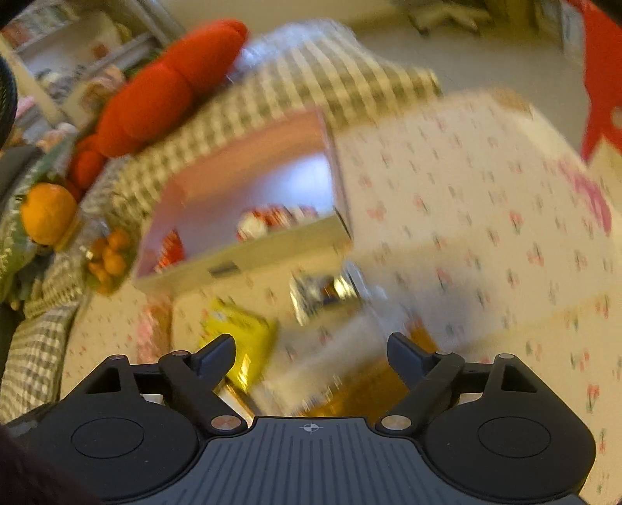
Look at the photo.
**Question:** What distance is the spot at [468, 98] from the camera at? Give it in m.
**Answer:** 0.294 m

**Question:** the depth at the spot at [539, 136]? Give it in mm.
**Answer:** 224 mm

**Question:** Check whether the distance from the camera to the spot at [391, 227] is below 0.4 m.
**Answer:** yes

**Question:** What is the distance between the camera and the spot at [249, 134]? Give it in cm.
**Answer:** 36.0 cm

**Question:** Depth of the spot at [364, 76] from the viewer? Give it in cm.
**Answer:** 32.5 cm

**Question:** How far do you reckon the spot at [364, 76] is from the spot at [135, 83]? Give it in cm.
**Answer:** 36.8 cm

